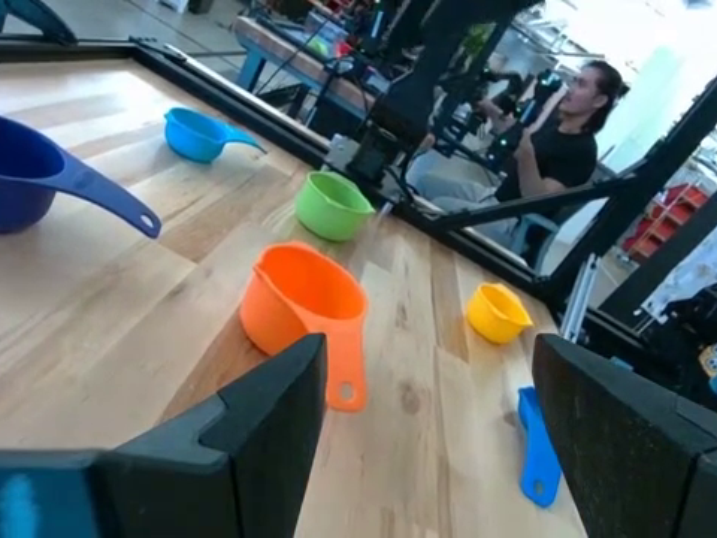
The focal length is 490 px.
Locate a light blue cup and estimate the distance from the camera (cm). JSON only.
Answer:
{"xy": [193, 133], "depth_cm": 51.9}

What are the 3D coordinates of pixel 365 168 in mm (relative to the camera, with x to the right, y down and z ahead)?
(12, -150, 723)

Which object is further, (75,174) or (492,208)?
(492,208)

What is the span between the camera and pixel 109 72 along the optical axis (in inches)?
24.43

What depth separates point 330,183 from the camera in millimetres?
581

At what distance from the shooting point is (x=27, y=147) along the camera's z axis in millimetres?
337

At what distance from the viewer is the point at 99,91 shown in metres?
0.560

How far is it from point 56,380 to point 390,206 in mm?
545

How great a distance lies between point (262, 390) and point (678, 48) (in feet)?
16.386

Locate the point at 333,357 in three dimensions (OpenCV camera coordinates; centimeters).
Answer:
(-1.5, 5.5, 30.2)

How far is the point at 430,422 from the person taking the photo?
0.377 metres

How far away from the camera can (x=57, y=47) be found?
0.558m

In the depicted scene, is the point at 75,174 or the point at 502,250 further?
the point at 502,250

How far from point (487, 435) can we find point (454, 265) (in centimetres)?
34.2

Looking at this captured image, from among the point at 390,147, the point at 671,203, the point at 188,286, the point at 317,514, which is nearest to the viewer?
the point at 317,514

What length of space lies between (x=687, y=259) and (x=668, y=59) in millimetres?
1882

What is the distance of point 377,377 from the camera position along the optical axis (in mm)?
389

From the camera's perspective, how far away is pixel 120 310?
31.4cm
